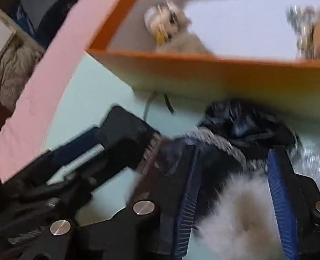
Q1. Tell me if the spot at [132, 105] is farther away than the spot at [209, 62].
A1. yes

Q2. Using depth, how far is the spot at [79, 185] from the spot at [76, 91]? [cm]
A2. 22.6 cm

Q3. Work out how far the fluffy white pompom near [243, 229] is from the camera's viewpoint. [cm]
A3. 13.7 cm

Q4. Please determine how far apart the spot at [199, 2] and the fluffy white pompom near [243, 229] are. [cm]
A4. 24.5 cm

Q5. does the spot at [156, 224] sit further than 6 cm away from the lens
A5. yes

